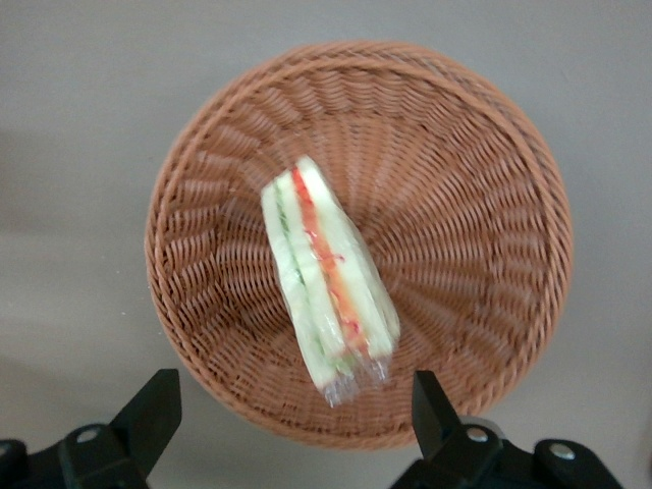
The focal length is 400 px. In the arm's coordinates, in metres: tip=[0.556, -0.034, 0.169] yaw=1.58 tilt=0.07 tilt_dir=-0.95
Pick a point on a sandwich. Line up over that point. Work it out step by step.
Sandwich: pixel (326, 280)
Where the gripper would land: (311, 323)
Gap right in the picture ≈ 0.007 m
Gap up in the picture ≈ 0.021 m
Picture right, in the arm's axes = (cos(yaw), sin(yaw)) = (cos(1.58), sin(1.58)) = (-0.009, 1.000)
Picture up, in the arm's axes = (-sin(yaw), cos(yaw)) = (-1.000, -0.009)
Move = gap right × picture right + gap up × picture up = 0.007 × (-0.009, 1.000) + 0.021 × (-1.000, -0.009) = (-0.021, 0.007) m
New position = tip + move = (0.556, -0.034) + (-0.021, 0.007) = (0.535, -0.027) m
Length of the move = √((-0.021)² + 0.007²) = 0.022 m
Lined up before moving (within 0.02 m)? 0.022 ≥ 0.02, so no
